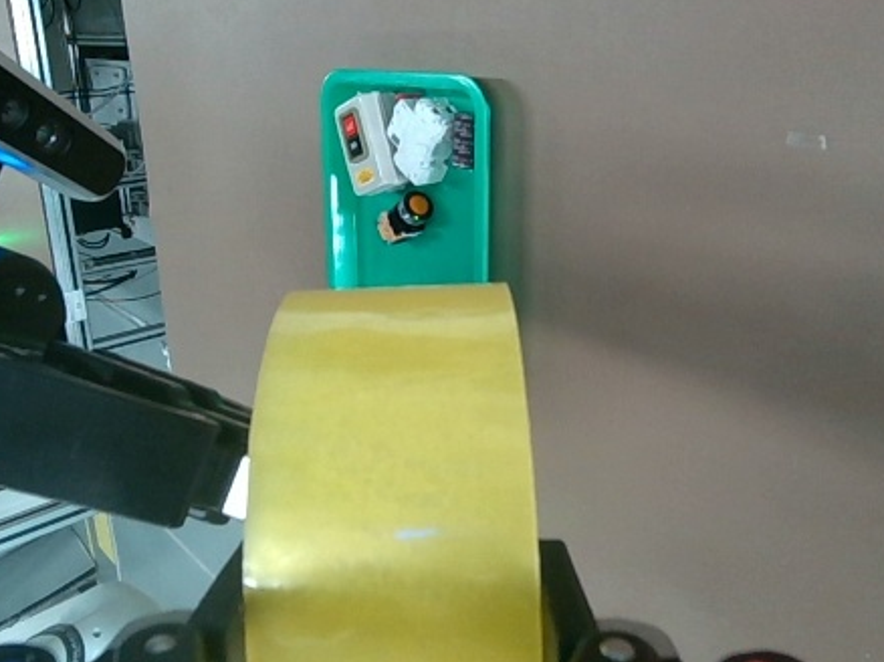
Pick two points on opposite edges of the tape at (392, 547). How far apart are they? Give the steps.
True span ≈ 5.7 cm
Edges: (248, 539), (536, 528)
Span in pixels = √((536 − 248)² + (539 − 528)²) = 288 px
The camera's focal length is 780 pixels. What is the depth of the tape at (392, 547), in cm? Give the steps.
Distance = focal length × true span ÷ span in pixels = 780 × 5.7 ÷ 288 = 15.4 cm
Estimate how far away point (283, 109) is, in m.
1.004
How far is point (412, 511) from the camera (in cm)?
15.4
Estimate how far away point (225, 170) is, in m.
1.154
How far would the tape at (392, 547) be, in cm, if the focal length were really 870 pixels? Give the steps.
Distance = focal length × true span ÷ span in pixels = 870 × 5.7 ÷ 288 = 17.2 cm
